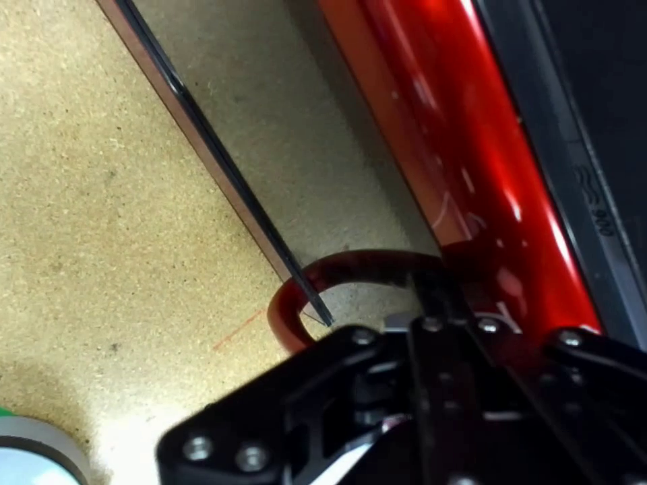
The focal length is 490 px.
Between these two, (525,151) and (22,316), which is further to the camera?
(22,316)

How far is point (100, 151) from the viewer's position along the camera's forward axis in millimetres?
351

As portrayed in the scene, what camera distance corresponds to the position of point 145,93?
357 mm

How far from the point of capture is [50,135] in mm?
339

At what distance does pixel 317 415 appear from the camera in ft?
0.343

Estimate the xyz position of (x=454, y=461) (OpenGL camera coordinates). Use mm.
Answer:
(19, -32, -72)

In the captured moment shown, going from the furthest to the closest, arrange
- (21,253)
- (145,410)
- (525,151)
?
(145,410) → (21,253) → (525,151)

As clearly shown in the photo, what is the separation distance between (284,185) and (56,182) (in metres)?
0.154

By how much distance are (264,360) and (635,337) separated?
0.300 m

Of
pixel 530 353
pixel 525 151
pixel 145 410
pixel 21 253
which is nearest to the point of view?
pixel 530 353

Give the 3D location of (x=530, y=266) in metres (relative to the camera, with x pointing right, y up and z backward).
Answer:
(0.064, -0.007, -0.152)

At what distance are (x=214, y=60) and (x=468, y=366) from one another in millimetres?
307

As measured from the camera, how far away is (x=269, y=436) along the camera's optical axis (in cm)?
8.9

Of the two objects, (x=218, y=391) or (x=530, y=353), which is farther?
(x=218, y=391)

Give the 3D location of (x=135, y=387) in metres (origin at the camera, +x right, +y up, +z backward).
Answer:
(-0.141, -0.110, -0.379)

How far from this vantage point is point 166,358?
385 millimetres

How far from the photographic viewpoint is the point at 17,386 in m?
0.349

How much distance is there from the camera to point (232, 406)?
0.096 meters

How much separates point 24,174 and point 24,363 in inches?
5.07

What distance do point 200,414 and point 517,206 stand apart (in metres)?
0.104

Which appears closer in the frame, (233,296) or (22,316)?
(22,316)

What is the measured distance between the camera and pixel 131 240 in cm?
36.6

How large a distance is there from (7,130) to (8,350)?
14.7 centimetres
